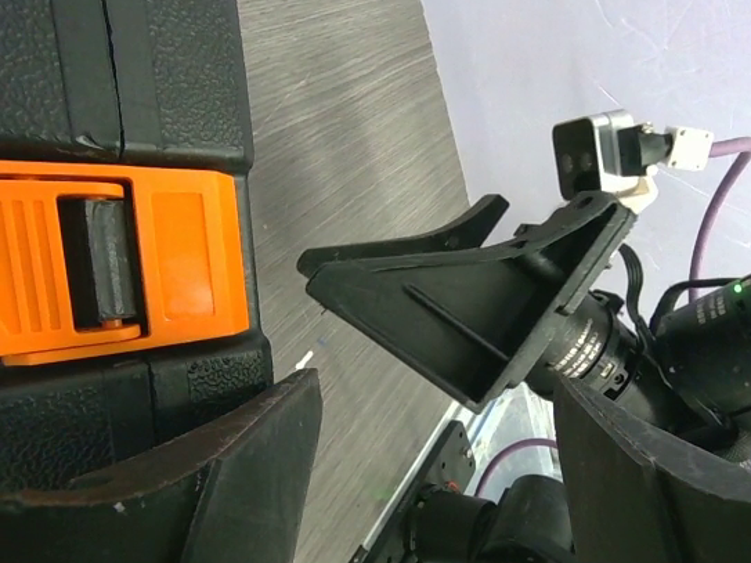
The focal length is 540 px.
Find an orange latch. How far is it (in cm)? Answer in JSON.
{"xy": [191, 282], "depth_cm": 11.5}
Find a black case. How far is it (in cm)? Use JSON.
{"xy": [121, 75], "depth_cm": 10.2}
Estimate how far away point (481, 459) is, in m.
0.590
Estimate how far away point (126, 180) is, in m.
0.104
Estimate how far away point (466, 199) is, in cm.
54.6
